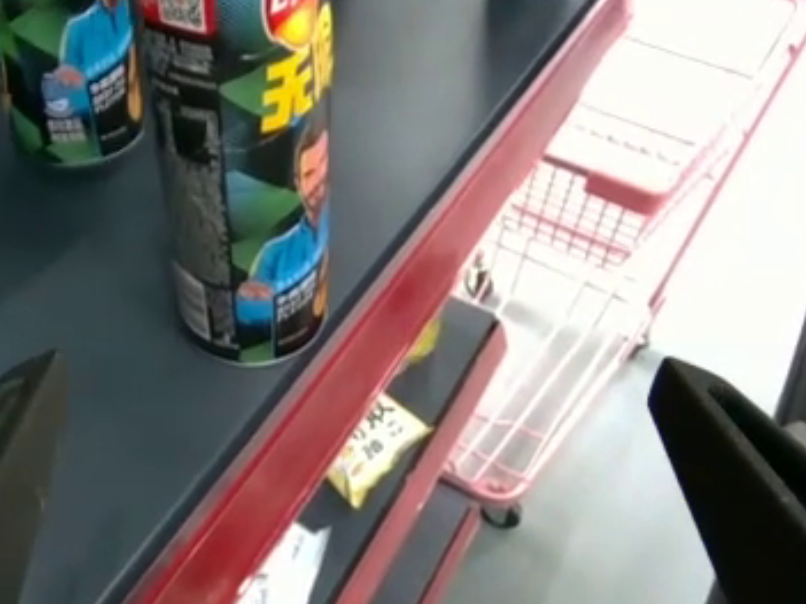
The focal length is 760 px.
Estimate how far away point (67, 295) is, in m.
0.362
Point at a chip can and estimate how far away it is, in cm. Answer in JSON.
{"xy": [235, 42], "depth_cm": 22.9}
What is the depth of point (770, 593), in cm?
9.5
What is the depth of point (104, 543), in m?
0.278
